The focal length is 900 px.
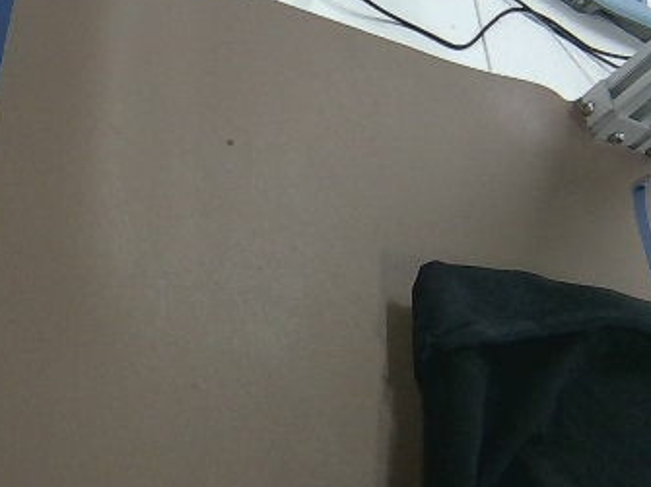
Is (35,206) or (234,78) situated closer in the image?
(35,206)

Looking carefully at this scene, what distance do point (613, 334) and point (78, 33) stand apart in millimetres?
307

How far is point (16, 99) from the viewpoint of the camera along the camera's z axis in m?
0.39

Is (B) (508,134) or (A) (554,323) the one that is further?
(B) (508,134)

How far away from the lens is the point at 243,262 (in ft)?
1.34

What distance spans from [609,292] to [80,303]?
0.29 meters

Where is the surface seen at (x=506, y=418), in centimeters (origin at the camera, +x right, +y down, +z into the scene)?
(8.1, 7.9, 42.0)

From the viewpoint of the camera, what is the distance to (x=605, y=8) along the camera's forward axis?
0.90 m

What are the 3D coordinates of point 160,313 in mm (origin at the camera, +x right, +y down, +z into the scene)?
(-69, 29, 374)

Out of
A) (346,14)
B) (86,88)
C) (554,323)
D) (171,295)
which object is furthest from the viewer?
(346,14)

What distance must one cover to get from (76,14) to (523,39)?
0.50 m

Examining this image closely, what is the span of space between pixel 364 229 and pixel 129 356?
0.496 feet

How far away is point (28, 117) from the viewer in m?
0.39

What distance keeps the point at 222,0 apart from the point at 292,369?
22.0 cm

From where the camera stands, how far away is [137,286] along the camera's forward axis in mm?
375

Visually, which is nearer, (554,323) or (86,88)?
(86,88)

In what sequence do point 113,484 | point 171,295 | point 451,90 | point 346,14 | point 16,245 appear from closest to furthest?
point 113,484, point 16,245, point 171,295, point 451,90, point 346,14

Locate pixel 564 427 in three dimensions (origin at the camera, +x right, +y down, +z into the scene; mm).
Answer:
(115, 89, 455)

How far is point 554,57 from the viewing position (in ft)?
2.77

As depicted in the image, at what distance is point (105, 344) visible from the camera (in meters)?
0.35

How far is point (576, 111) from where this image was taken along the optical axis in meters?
0.60

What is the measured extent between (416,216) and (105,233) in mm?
176

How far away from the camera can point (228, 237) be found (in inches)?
16.24
